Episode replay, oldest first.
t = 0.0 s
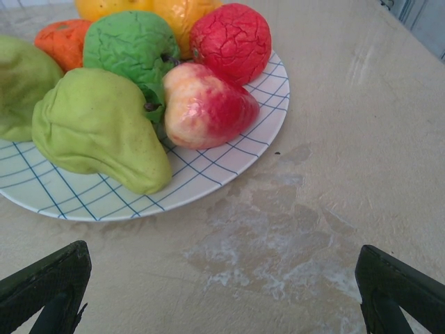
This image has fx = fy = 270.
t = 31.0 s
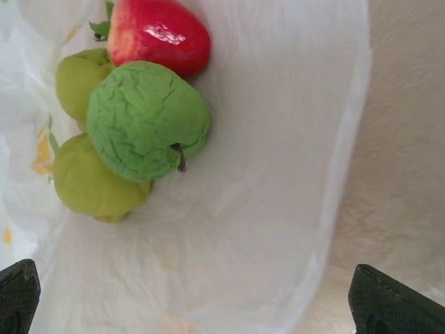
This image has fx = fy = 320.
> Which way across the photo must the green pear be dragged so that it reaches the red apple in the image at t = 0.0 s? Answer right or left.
right
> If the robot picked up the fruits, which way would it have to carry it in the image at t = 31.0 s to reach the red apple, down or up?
up
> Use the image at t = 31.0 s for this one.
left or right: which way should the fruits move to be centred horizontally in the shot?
right
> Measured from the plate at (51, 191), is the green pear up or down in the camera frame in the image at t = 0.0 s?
up
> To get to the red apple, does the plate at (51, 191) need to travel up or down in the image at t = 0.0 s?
up
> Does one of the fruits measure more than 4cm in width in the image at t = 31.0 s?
yes
